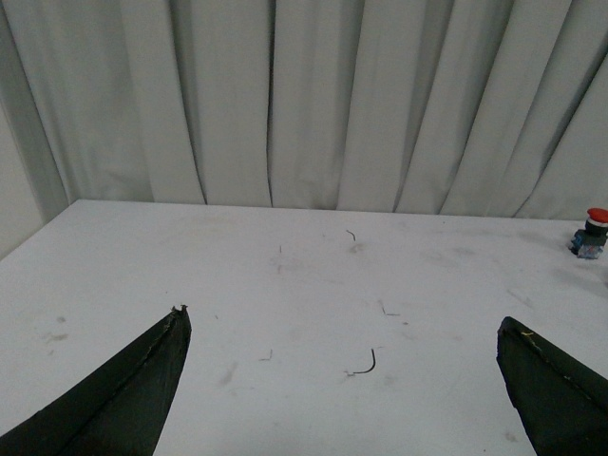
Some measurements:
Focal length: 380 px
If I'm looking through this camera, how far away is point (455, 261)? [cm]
58.2 centimetres.

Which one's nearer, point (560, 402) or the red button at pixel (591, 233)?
Point (560, 402).

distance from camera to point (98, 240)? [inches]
23.3 inches.

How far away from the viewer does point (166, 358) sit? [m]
0.086 metres.

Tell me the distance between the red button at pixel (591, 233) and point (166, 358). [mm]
696 millimetres.

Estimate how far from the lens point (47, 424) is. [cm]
6.2 centimetres.

